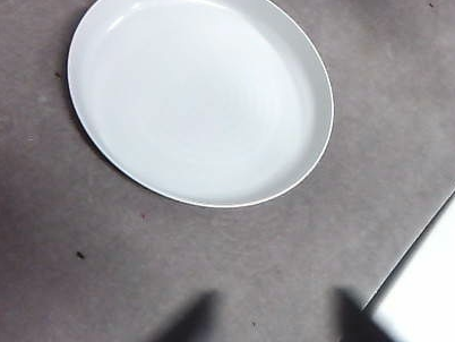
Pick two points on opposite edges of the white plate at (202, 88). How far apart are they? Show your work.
True size ≈ 18.5 cm
Edge pixels: (78, 28), (322, 150)
Size in the image = √((322 - 78)² + (150 - 28)²) = 273 px
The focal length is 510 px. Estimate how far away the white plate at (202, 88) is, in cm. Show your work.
Depth = focal length · true size / size in the image = 510 · 18.5 / 273 = 34.6 cm
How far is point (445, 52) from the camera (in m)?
0.48
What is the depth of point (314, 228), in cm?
36.4
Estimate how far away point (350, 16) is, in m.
0.46
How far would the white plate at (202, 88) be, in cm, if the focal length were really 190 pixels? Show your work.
Depth = focal length · true size / size in the image = 190 · 18.5 / 273 = 12.9 cm
